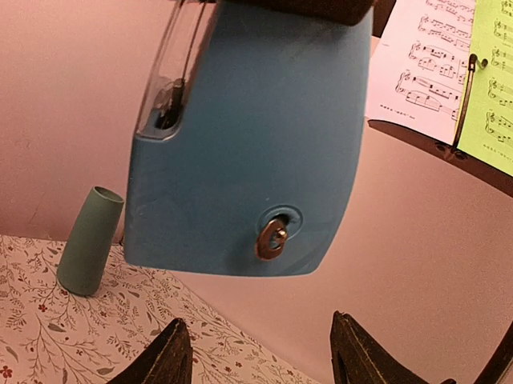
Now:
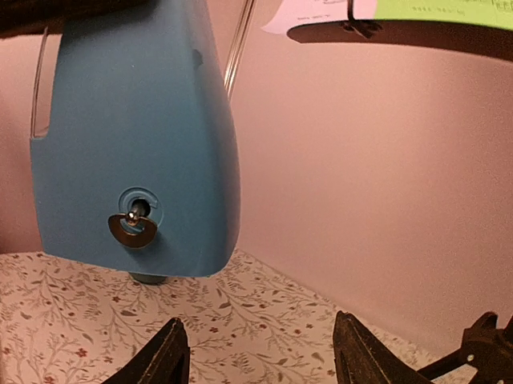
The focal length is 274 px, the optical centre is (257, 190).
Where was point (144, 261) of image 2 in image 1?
moved
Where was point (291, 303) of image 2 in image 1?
[219, 338]
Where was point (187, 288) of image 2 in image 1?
[117, 307]
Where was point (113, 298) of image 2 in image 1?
[39, 307]
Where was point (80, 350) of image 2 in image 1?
[4, 367]
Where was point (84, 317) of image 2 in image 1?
[8, 325]
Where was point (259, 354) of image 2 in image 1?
out of view
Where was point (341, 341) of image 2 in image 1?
on the gripper
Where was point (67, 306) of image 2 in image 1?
out of view
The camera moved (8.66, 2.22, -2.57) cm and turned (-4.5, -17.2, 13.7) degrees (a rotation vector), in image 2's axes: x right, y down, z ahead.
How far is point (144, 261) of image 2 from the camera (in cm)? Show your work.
Match in image 1: it moved, so can't triangulate
Estimated depth ≈ 11.6 cm
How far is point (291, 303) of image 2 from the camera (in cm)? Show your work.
Match in image 1: (219, 338)
Lens distortion: too large to triangulate
Estimated depth ≈ 62.4 cm
